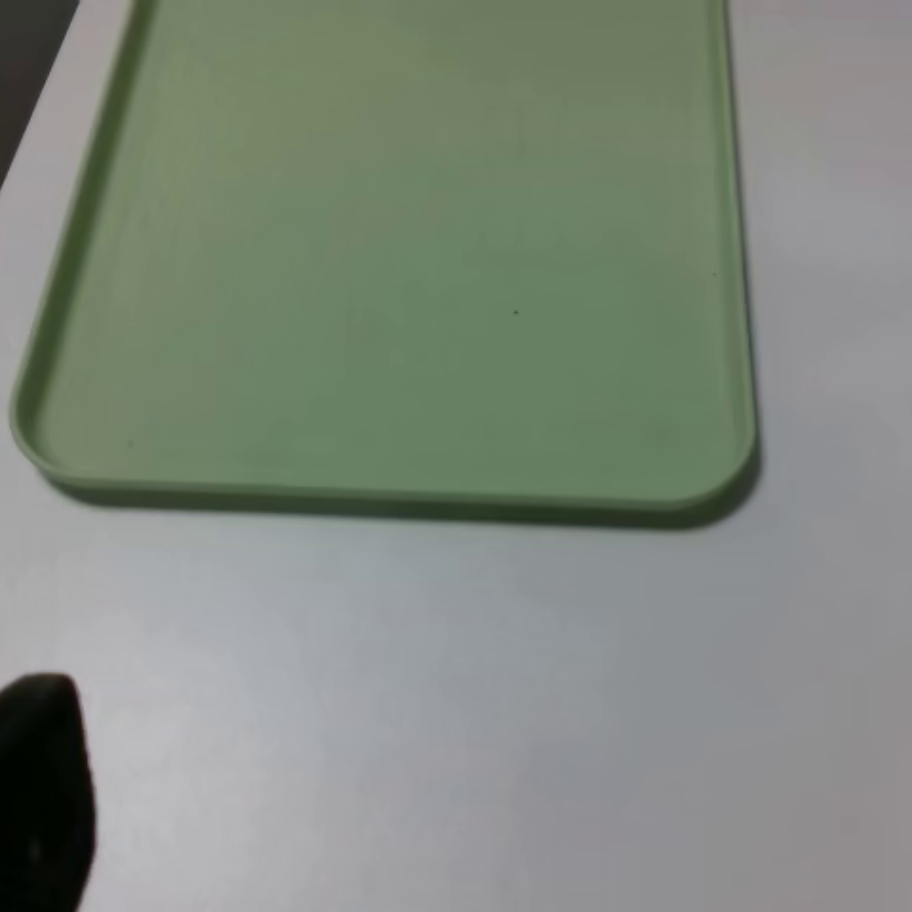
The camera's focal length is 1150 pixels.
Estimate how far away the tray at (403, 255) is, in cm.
43.6
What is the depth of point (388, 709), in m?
0.35
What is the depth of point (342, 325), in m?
0.43
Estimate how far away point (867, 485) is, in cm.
39.4
